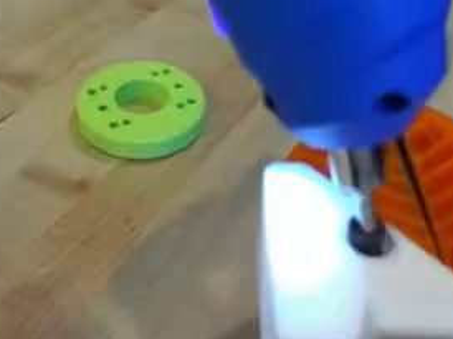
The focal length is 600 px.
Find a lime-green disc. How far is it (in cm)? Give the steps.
Pixel: (138, 100)
Edges: (76, 110), (205, 110)
Span in pixels = 205 - 76 = 129 px
True span ~ 8.6 cm
Distance from the camera = focal length * true span / span in pixels = 600 * 8.6 / 129 = 40.0 cm
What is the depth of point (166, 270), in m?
0.33
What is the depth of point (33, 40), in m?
0.49
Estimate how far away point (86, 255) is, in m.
0.33
